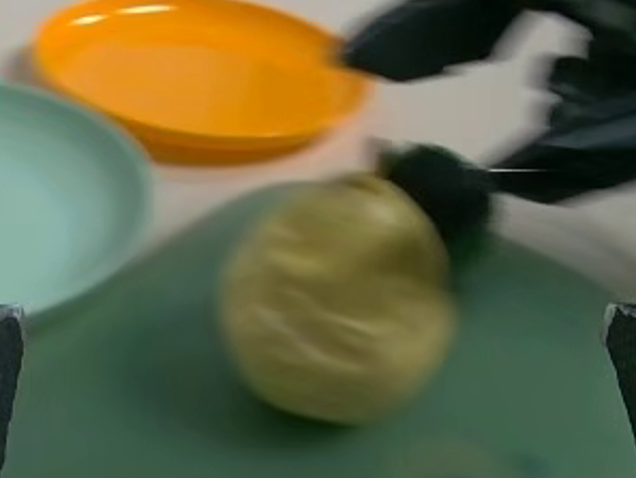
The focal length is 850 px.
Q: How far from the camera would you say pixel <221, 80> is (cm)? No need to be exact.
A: 50
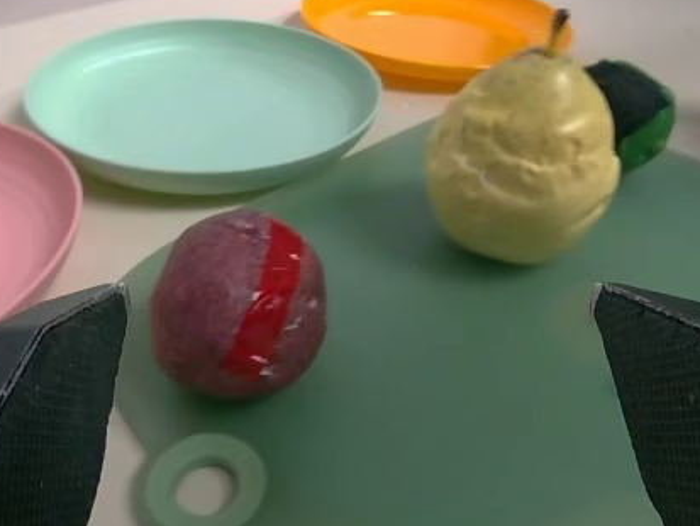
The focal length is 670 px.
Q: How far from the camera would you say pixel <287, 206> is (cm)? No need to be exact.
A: 30
